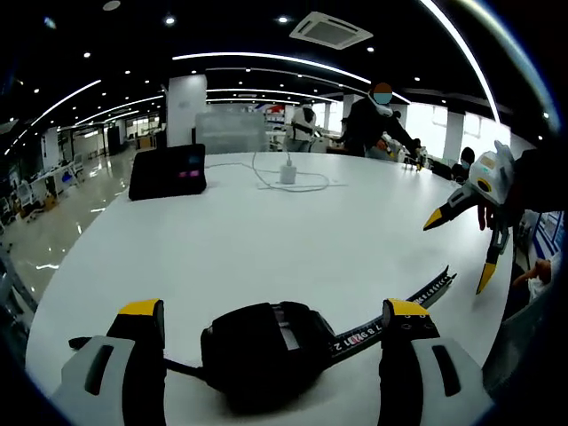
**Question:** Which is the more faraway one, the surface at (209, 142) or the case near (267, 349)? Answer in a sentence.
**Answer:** The more distant is the surface at (209, 142).

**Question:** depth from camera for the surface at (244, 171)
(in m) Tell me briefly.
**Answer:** Maybe 0.67 metres.

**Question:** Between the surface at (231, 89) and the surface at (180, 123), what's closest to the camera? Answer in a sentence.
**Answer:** I'd say the surface at (180, 123).

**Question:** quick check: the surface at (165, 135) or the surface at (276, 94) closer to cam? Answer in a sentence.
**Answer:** I'd say the surface at (165, 135).

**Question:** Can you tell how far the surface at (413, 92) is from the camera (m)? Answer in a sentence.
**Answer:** The surface at (413, 92) sits about 3.57 metres away.

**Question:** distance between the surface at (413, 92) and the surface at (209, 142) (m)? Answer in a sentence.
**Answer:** The distance is about 5.97 metres.

